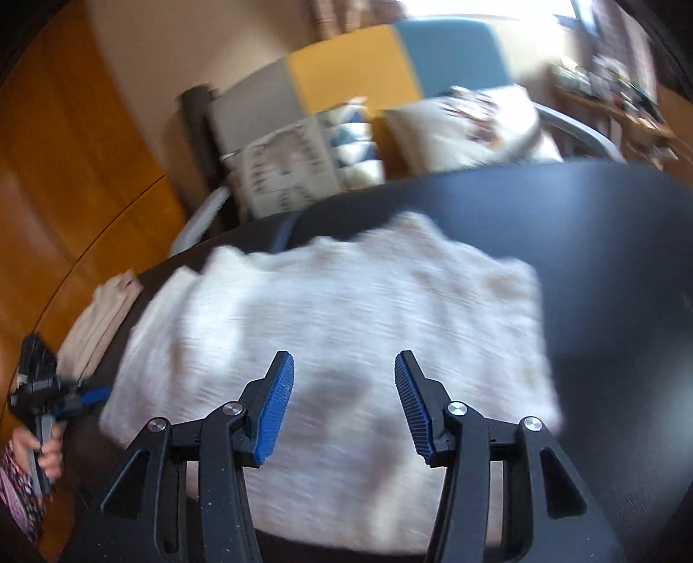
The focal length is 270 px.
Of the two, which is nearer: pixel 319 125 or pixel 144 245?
pixel 319 125

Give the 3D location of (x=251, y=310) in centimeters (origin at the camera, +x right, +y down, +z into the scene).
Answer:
(-8.3, 2.0, 23.6)

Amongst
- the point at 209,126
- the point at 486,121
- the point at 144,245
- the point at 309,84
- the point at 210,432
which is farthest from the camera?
the point at 144,245

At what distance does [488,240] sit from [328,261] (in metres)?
0.173

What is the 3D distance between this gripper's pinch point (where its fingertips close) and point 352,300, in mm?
90

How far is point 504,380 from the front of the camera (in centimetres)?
14.3

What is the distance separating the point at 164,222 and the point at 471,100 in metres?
1.440

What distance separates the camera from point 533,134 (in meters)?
0.546

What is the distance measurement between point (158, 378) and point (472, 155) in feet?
2.674

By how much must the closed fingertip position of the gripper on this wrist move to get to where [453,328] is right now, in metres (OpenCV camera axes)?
(0.077, -0.009, 0.043)

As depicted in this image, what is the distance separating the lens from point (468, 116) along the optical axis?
0.582 m

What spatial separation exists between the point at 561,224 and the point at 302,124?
0.766 m

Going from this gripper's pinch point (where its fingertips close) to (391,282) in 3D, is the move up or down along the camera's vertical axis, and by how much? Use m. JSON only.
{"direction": "up", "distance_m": 0.042}

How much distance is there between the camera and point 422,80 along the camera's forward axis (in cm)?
64.4

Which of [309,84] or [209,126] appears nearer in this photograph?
[309,84]

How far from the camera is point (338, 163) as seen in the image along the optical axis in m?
0.730

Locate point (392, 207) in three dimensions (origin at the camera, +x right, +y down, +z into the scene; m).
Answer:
(0.070, -0.113, 0.354)

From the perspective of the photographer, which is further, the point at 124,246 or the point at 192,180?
the point at 192,180

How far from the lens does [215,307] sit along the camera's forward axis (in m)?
0.231

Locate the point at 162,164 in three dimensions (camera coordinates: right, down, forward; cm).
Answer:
(-99.2, -68.8, 111.3)

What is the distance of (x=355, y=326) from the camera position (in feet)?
0.643

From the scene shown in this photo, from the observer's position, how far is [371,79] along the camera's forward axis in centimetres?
66.2

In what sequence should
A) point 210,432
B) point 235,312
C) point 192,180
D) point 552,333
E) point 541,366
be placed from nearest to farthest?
point 210,432 < point 541,366 < point 552,333 < point 235,312 < point 192,180

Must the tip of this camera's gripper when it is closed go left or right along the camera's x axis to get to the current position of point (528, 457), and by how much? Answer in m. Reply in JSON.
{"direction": "right", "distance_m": 0.051}

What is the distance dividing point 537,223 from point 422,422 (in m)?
0.288

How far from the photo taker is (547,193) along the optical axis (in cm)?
26.6

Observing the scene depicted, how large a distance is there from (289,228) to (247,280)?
0.565ft
